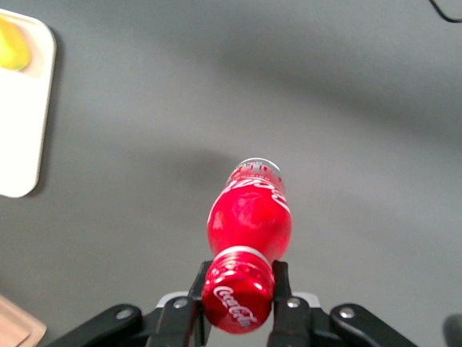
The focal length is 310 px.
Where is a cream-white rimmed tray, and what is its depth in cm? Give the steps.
Position in the image: (26, 87)
Edge pixels: (28, 17), (28, 192)
Size in the image = 192 − 17 = 175 px
Actual size ≈ 26.0 cm
Depth = focal length × actual size ÷ size in the image = 310 × 26.0 ÷ 175 = 46.1 cm
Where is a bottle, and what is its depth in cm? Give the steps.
Position in the image: (250, 220)
Edge pixels: (209, 243), (285, 248)
Size in the image = √((285 − 209)² + (248 − 243)²) = 76 px
Actual size ≈ 4.2 cm
Depth = focal length × actual size ÷ size in the image = 310 × 4.2 ÷ 76 = 17.1 cm
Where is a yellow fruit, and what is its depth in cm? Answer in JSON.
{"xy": [14, 54], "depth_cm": 41.4}
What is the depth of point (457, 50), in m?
0.419
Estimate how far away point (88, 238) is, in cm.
49.3
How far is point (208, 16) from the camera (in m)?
0.426
